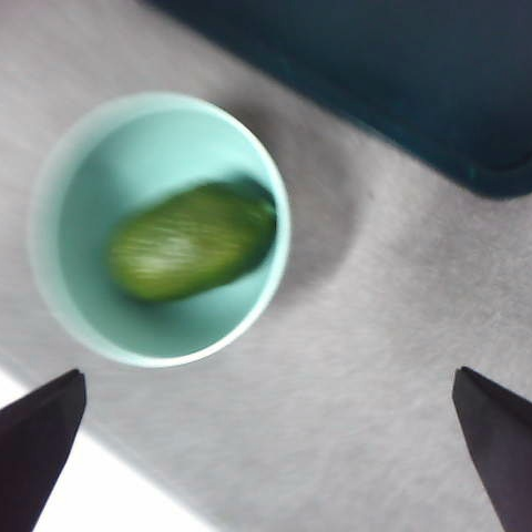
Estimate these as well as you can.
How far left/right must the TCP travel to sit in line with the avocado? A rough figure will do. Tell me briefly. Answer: Best guess: 4cm to the left.
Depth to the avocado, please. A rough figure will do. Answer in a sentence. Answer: The avocado sits about 23cm away.
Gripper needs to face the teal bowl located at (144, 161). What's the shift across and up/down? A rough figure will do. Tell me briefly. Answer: Approximately 7cm to the left and 3cm up.
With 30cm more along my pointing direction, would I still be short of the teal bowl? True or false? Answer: false
